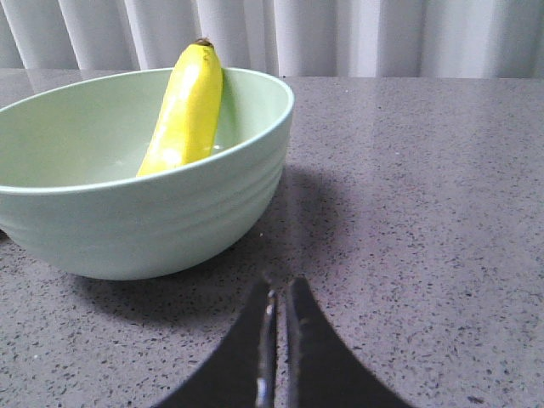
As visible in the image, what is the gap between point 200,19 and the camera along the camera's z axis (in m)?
0.67

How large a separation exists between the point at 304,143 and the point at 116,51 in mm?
507

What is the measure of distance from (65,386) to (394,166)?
0.950 feet

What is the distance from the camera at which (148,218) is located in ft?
0.62

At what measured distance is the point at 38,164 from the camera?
11.47 inches

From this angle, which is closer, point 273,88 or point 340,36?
point 273,88

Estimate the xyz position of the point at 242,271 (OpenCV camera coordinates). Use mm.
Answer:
(-21, 48, 261)

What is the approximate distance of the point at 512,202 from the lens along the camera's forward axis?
306mm

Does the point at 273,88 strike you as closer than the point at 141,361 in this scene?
No

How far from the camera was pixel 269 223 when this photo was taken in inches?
12.04

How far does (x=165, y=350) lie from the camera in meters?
0.21

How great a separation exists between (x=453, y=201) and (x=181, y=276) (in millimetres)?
204

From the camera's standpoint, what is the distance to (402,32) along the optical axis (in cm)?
58.5

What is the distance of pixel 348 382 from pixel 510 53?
0.60 m

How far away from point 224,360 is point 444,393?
14.7 centimetres

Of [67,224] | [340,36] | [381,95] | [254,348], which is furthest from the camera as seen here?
[340,36]

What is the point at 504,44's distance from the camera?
1.776 ft

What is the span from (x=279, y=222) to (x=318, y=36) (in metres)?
0.42

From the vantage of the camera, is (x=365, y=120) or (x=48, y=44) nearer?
(x=365, y=120)

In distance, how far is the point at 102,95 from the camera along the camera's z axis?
1.073ft

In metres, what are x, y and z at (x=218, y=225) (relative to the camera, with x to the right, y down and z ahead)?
(-0.029, 0.016, 0.211)

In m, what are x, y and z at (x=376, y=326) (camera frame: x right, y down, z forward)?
(0.053, 0.068, 0.217)

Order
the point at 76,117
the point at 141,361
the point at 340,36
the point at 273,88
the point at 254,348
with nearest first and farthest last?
1. the point at 254,348
2. the point at 141,361
3. the point at 273,88
4. the point at 76,117
5. the point at 340,36
